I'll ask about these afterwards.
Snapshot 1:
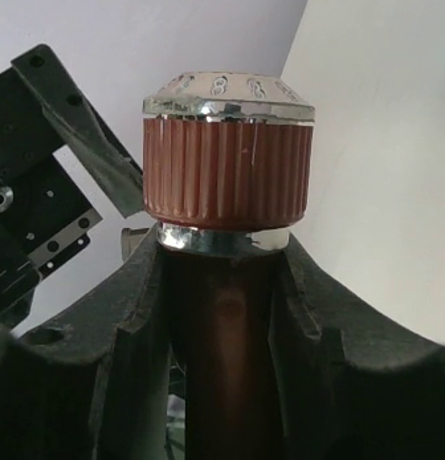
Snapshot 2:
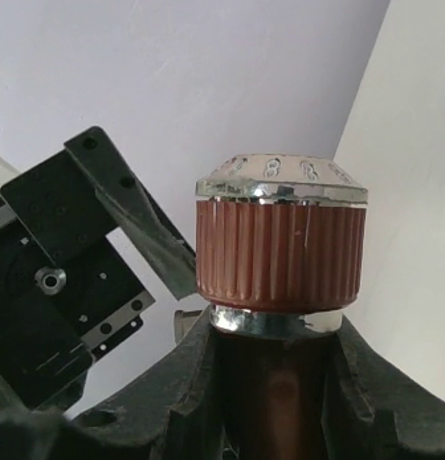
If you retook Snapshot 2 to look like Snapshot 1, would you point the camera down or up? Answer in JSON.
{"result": "down"}
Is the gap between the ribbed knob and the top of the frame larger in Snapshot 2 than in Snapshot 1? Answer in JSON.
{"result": "yes"}
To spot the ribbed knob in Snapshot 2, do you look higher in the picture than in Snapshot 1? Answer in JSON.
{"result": "no"}
